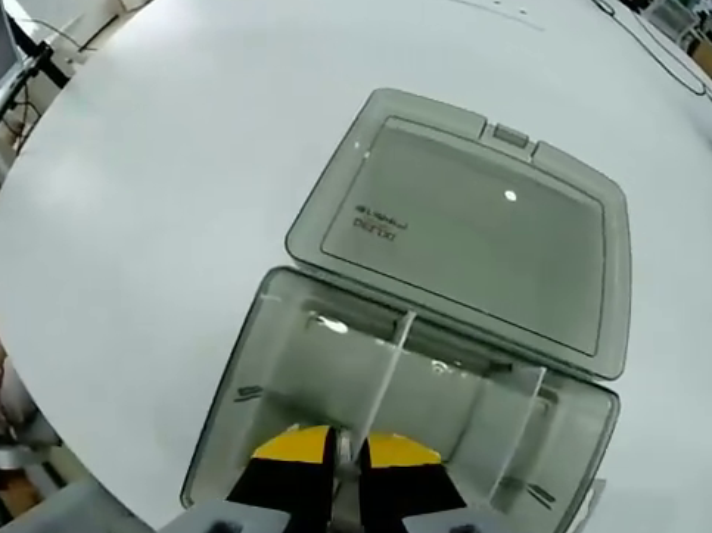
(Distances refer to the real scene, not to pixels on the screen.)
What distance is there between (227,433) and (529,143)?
21.1 centimetres

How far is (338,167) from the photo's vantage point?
0.14 m

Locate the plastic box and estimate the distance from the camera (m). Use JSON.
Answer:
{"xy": [465, 224], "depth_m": 0.136}

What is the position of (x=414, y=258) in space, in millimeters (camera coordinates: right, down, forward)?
(25, -4, 130)

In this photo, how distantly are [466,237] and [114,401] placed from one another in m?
0.23

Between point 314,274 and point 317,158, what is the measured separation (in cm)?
9.4

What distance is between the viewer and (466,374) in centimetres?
13.9

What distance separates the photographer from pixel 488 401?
134 mm

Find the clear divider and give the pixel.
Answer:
[389, 370]

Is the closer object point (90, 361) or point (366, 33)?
point (90, 361)

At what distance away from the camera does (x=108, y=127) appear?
22.9cm

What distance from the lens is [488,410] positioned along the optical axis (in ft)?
0.44

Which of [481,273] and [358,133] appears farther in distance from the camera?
[358,133]

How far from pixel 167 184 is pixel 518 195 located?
0.734ft

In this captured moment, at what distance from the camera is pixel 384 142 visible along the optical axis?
0.500 ft

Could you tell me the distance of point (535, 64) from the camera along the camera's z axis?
0.688ft

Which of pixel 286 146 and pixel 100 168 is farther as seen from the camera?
pixel 100 168

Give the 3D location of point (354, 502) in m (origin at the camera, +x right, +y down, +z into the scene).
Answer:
(0.000, 0.116, 0.121)

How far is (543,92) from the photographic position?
197 millimetres
